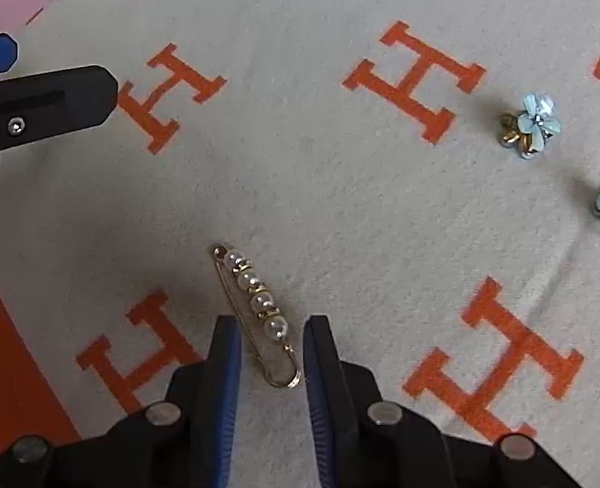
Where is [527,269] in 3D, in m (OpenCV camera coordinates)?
(0.075, 0.009, 0.132)

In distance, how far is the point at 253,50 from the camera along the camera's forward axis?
0.589 ft

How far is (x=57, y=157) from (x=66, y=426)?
12.1cm

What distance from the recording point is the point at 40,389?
0.147 m

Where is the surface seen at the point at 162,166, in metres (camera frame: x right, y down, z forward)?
(-0.055, -0.030, 0.168)

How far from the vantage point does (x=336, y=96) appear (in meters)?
0.165

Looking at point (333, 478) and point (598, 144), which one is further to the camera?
point (598, 144)

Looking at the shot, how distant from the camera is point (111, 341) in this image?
0.149 meters

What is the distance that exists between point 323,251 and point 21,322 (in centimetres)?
12.9

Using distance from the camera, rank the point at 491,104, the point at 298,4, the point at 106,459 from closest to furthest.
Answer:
the point at 106,459
the point at 491,104
the point at 298,4

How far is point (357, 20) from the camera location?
0.176 metres

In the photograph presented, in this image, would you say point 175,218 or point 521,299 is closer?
point 521,299

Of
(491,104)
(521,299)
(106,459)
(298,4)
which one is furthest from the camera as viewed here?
(298,4)

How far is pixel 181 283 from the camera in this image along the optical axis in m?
0.151

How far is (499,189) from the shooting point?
0.465ft

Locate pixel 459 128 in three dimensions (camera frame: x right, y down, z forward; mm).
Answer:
(60, -42, 151)

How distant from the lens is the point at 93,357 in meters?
0.148

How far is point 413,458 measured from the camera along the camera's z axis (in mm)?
64

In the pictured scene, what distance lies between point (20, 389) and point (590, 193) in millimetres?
233

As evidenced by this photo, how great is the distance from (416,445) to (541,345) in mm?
80

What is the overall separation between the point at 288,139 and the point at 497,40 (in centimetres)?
10.2

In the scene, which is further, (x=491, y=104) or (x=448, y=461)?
(x=491, y=104)

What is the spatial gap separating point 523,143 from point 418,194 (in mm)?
44
